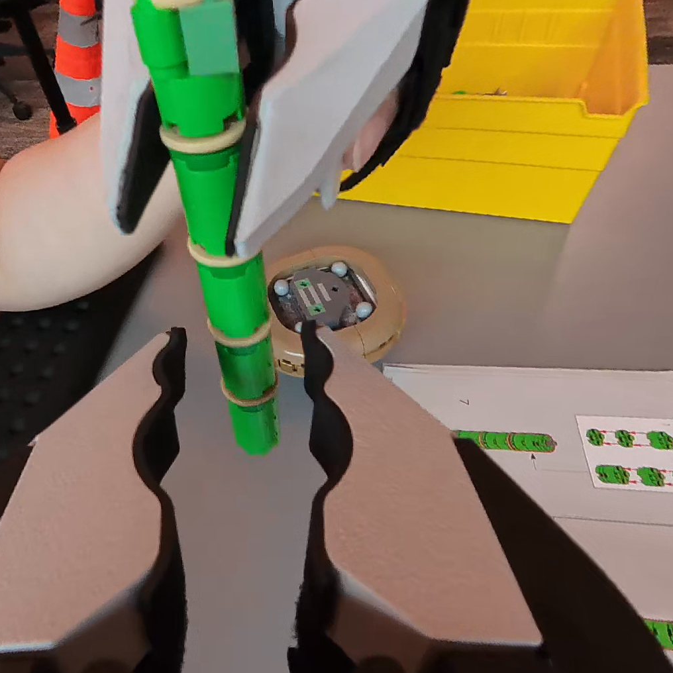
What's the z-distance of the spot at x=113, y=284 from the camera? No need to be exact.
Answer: approximately 0.40 m
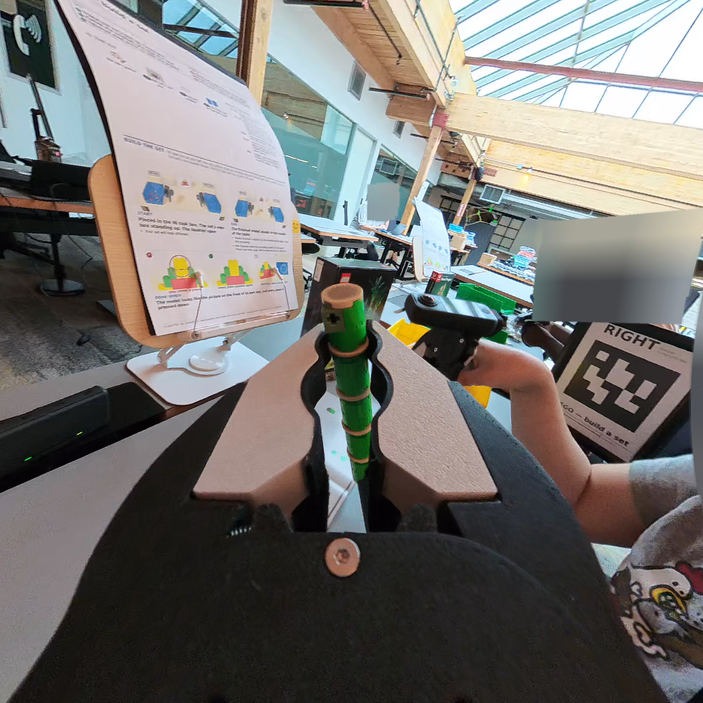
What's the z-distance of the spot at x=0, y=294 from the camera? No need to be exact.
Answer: approximately 1.77 m
